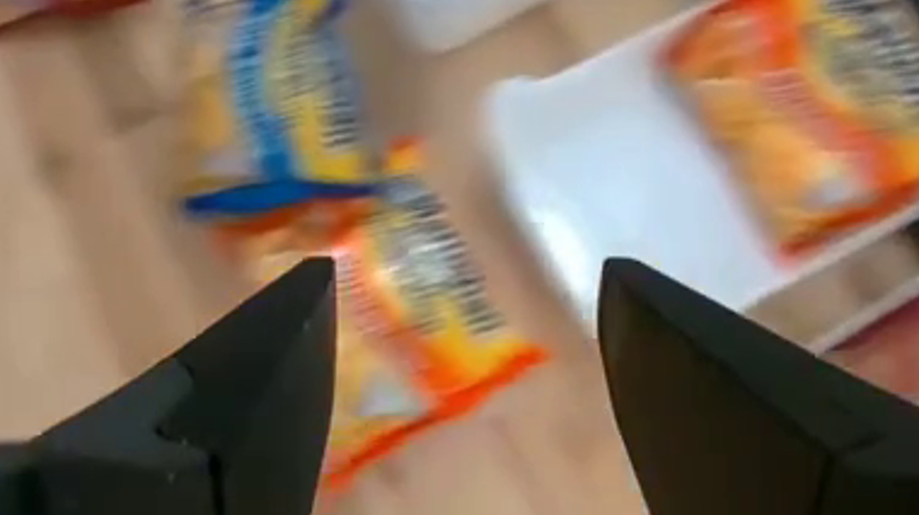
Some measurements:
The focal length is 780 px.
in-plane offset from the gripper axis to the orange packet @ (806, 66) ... right by 18.3 centimetres, down by 3.3 centimetres
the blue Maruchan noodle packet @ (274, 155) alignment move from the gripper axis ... left by 7.5 centimetres, down by 8.0 centimetres
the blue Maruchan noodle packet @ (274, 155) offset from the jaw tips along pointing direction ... 27.3 centimetres
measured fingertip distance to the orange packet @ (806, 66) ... 32.6 centimetres
